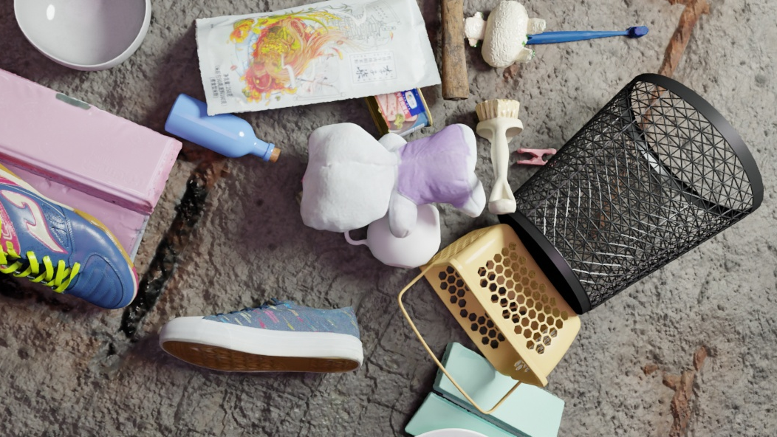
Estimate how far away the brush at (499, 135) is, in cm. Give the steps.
Edges: (499, 98), (499, 214)
True size across the line of sight ≈ 13.3 cm
Size in the image = 214 − 98 = 116 px
Focal length ≈ 680 px
Distance from the camera = focal length × true size / size in the image = 680 × 13.3 / 116 = 78.0 cm
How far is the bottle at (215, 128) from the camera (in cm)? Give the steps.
Edges: (170, 110), (278, 157)
True size across the line of sight ≈ 13.8 cm
Size in the image = √((278 − 170)² + (157 − 110)²) = 118 px
Distance from the camera = focal length × true size / size in the image = 680 × 13.8 / 118 = 79.5 cm
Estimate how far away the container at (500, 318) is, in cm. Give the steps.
Edges: (442, 248), (544, 386)
True size across the line of sight ≈ 21.0 cm
Size in the image = √((544 − 442)² + (386 − 248)²) = 172 px
Distance from the camera = focal length × true size / size in the image = 680 × 21.0 / 172 = 83.0 cm
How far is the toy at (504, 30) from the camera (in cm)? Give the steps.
Edges: (464, 28), (545, 28)
True size across the line of sight ≈ 10.5 cm
Size in the image = 545 − 464 = 81 px
Distance from the camera = focal length × true size / size in the image = 680 × 10.5 / 81 = 88.1 cm
